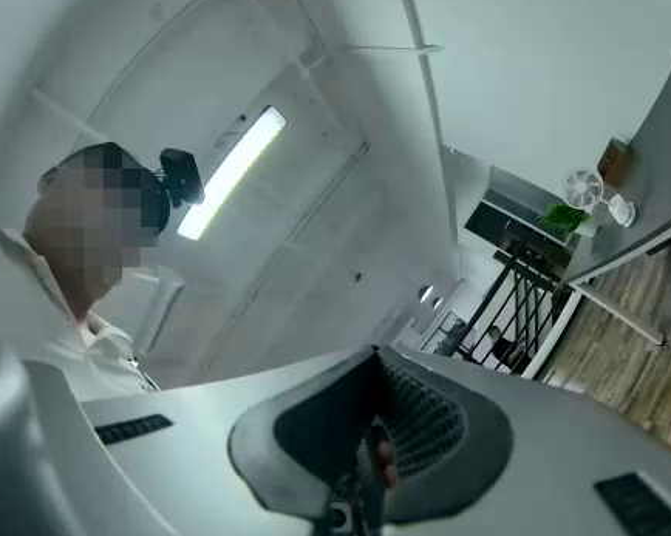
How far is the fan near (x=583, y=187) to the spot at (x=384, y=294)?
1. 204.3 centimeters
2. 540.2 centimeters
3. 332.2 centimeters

2. 540.2 centimeters

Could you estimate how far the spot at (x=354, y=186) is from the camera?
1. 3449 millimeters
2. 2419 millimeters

1. 3449 millimeters

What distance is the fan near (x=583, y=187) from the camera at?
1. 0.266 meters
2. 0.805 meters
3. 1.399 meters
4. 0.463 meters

4. 0.463 meters

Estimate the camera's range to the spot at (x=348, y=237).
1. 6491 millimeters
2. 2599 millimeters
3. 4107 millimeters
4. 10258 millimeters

3. 4107 millimeters

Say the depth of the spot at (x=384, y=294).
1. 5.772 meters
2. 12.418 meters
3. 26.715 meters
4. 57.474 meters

1. 5.772 meters

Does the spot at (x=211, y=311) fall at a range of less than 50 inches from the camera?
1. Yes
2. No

2. No

